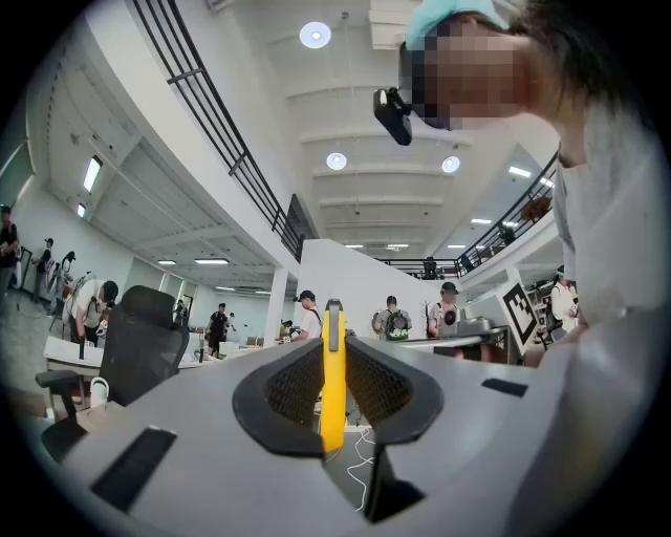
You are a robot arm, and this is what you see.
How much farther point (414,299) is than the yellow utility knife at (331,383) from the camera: 3.6 m.
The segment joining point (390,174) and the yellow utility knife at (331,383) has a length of 5.7 m.
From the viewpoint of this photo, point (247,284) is 5.3 m away.
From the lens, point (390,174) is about 4.6 m away.
